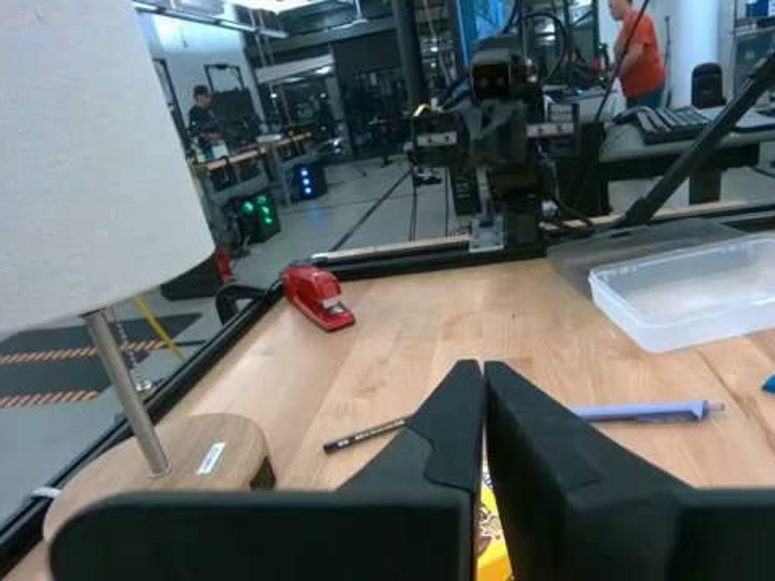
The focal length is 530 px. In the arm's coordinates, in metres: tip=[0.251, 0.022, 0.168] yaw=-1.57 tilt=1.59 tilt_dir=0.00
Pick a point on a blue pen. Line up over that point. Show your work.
Blue pen: pixel (687, 410)
Going straight down, the gripper lands: below the image
Offset right in the image ≈ 0.137 m
Offset up in the image ≈ 0.220 m
Image right, in the arm's axes = (cos(yaw), sin(yaw)) = (cos(-1.57), sin(-1.57)) = (0.001, -1.000)
Image up, in the arm's axes = (-sin(yaw), cos(yaw)) = (1.000, 0.001)
Move = offset right * image right + offset up * image up = 0.137 * (0.001, -1.000) + 0.220 * (1.000, 0.001) = (0.220, -0.137) m
New position = tip + move = (0.251, 0.022) + (0.220, -0.137) = (0.471, -0.115) m
Distance to move = sqrt(0.220^2 + (-0.137)^2) = 0.259 m
Lined up before the move (within 0.02 m)? 0.259 >= 0.02, so no
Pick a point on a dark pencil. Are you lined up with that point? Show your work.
Dark pencil: pixel (375, 430)
Going straight down, the gripper lands: below the image
Offset right in the image ≈ -0.089 m
Offset up in the image ≈ 0.257 m
Image right, in the arm's axes = (cos(yaw), sin(yaw)) = (cos(-1.57), sin(-1.57)) = (0.001, -1.000)
Image up, in the arm's axes = (-sin(yaw), cos(yaw)) = (1.000, 0.001)
Move = offset right * image right + offset up * image up = -0.089 * (0.001, -1.000) + 0.257 * (1.000, 0.001) = (0.257, 0.089) m
New position = tip + move = (0.251, 0.022) + (0.257, 0.089) = (0.508, 0.111) m
Distance to move = sqrt(0.257^2 + 0.089^2) = 0.272 m
Lined up (within 0.02 m)? 0.272 >= 0.02, so no
